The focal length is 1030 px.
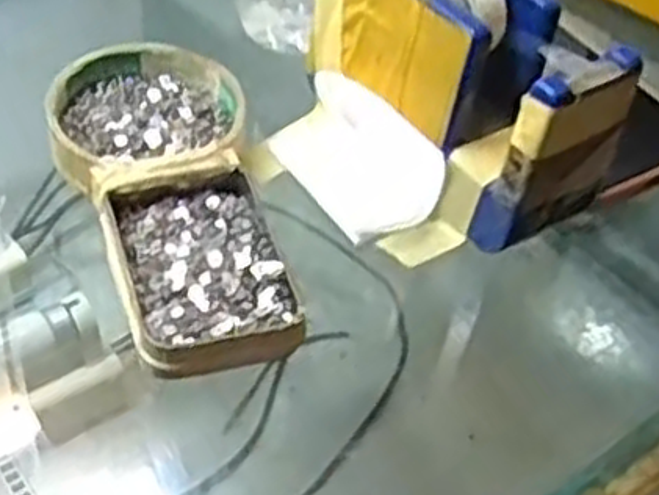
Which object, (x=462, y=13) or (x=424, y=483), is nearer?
(x=462, y=13)

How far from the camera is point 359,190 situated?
1.401 feet

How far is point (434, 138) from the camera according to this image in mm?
416

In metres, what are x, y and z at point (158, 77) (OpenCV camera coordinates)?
(-0.077, -0.076, 0.467)

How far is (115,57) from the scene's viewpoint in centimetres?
46.2

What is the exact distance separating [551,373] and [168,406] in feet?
0.793

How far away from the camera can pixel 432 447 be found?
594 mm

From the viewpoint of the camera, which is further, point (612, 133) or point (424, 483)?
point (424, 483)

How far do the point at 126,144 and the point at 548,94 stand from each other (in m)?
0.172

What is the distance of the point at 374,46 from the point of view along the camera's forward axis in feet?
1.410

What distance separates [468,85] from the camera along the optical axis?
406 millimetres

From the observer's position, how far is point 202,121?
0.449m

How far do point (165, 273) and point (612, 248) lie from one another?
0.390 meters

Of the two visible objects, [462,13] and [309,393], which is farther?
[309,393]

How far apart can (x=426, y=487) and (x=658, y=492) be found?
0.239 meters

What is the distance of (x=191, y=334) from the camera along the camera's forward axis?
0.365 meters

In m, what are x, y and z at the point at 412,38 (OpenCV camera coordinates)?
(0.030, -0.079, 0.412)

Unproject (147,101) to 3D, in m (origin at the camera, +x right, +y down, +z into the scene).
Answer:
(-0.081, -0.065, 0.459)

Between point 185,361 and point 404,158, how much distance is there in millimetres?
126

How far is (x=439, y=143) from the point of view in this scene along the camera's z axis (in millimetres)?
415

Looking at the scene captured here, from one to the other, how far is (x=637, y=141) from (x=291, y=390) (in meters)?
0.283
